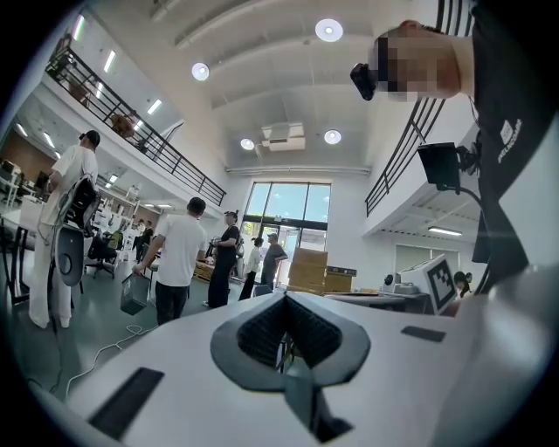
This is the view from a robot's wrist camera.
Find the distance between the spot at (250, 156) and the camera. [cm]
Somewhere near 561.0 cm.
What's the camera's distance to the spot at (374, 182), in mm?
3535 mm.
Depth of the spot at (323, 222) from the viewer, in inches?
Estimated at 177.4 in.
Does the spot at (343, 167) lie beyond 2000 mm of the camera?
Yes.
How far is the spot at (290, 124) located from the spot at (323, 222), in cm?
Approximately 344.0 cm.
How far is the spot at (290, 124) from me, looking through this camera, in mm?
Maybe 3548 mm.
